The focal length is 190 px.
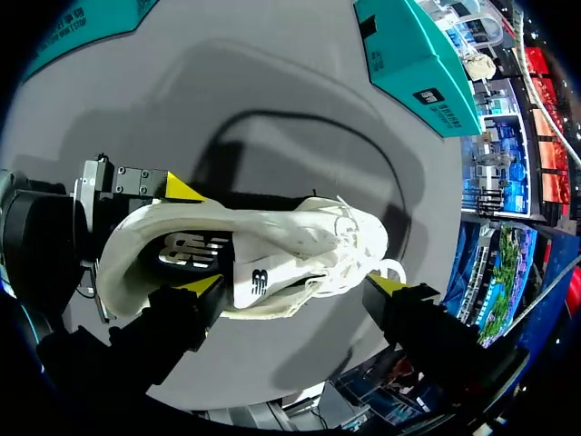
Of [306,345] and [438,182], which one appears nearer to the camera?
[306,345]

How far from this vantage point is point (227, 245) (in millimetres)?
155

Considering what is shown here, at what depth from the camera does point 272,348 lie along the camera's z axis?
229mm

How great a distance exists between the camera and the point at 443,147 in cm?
43.6

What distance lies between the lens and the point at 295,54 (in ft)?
0.688

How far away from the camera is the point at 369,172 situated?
28.1cm

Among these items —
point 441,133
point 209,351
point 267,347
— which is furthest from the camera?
point 441,133

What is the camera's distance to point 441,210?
1.443ft

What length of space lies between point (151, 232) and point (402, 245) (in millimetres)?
401

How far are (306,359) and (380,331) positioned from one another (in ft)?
0.681

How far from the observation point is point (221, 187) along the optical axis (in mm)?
189

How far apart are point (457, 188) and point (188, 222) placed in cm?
79.7

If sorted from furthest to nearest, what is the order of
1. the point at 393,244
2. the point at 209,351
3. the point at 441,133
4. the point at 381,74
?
the point at 441,133 > the point at 393,244 > the point at 381,74 > the point at 209,351

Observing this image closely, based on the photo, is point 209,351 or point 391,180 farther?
point 391,180

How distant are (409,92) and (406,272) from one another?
1.242 ft

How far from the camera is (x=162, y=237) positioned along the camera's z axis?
12.8 centimetres

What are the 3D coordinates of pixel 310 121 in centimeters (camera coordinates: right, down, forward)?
(2.1, -11.3, 22.9)

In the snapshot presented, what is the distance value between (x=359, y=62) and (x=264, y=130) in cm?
24.2

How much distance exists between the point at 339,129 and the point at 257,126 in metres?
0.117

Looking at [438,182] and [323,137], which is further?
[438,182]

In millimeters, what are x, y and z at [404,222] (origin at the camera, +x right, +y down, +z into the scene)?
(219, 26, 338)

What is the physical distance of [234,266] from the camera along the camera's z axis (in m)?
0.103

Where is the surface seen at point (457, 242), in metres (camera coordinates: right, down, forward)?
(0.681, 0.138, 0.577)
